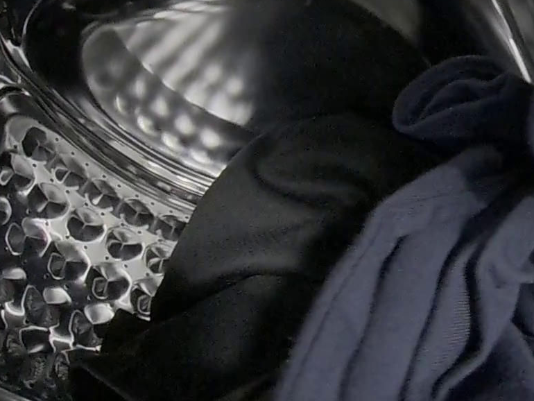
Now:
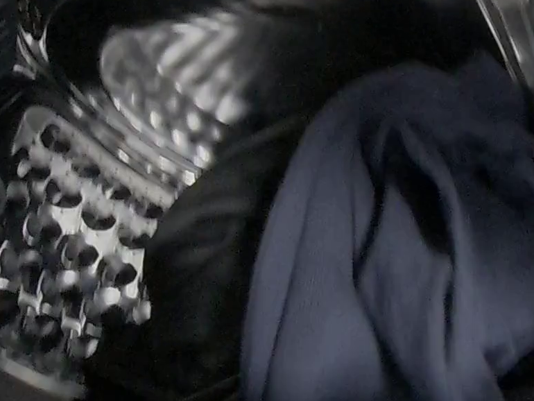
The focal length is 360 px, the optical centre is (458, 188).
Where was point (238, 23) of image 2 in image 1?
[222, 4]
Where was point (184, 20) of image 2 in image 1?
[166, 7]
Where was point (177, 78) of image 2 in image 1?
[164, 75]
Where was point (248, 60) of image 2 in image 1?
[238, 48]
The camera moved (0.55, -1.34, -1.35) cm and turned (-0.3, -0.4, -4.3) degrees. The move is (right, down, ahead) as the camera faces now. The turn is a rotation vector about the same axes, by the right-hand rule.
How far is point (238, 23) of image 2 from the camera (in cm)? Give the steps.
Match in image 1: (222, 4)
Lens distortion: too large to triangulate
Depth by eye ≈ 17.7 cm
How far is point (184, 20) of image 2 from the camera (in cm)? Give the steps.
Match in image 1: (166, 7)
Lens distortion: too large to triangulate
Depth by eye ≈ 16.7 cm
